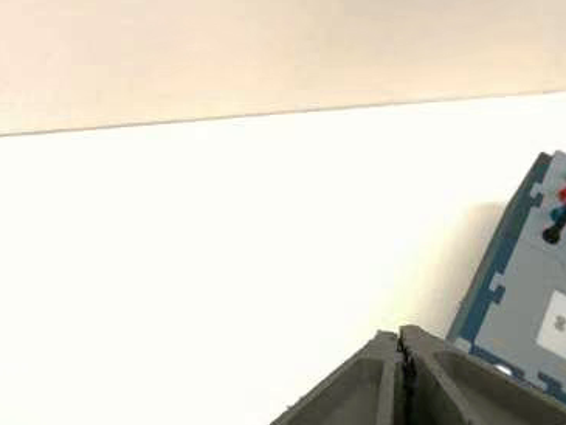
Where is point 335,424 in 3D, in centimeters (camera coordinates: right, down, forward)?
(0.7, 2.9, 9.1)

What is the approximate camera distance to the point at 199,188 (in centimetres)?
57.6

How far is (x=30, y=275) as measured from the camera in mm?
509

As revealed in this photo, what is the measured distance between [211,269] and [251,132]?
153 mm

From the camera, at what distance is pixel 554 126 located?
68.5 centimetres

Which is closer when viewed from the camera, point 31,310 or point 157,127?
point 31,310

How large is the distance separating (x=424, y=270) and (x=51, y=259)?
290 mm

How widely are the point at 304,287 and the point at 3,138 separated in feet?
0.916

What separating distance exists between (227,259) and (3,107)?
215 millimetres

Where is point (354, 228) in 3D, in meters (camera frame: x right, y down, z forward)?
(0.062, 0.014, 0.569)

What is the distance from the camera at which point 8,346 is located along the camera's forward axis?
1.552 feet

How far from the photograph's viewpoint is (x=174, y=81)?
58.0 cm

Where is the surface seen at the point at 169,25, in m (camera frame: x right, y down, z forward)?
(-0.085, -0.143, 0.534)

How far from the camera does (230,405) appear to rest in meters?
0.464

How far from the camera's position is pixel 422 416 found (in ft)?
0.372

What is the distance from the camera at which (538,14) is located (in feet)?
2.023

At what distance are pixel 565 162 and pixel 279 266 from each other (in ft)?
0.811

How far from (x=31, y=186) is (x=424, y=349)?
49.3 centimetres

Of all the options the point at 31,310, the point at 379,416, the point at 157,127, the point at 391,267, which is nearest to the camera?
the point at 379,416

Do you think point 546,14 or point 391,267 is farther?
point 546,14

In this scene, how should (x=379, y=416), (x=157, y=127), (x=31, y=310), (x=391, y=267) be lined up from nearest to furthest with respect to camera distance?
1. (x=379, y=416)
2. (x=31, y=310)
3. (x=391, y=267)
4. (x=157, y=127)

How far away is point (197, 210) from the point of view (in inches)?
22.11
